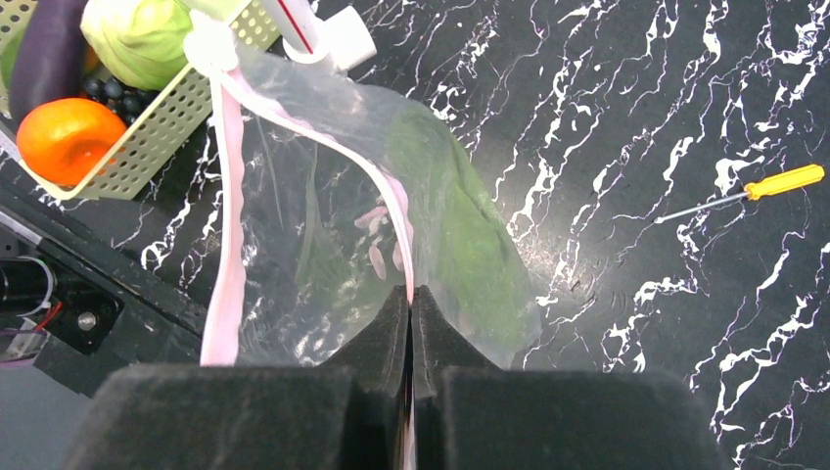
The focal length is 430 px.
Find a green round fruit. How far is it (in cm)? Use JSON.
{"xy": [137, 33], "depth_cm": 35.7}
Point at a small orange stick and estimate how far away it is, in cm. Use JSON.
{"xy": [784, 180], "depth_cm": 41.7}
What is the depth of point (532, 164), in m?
0.450
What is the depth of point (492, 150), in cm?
45.4
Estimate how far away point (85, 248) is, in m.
0.481
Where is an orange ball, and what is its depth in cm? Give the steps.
Location: (69, 137)
Edge pixels: (33, 171), (95, 102)
Size in pixels = √((95 - 33)² + (171 - 102)²) = 93 px
Real size ≈ 8.1 cm
Distance from the camera = focal length · real size / size in pixels = 430 · 8.1 / 93 = 37.5 cm
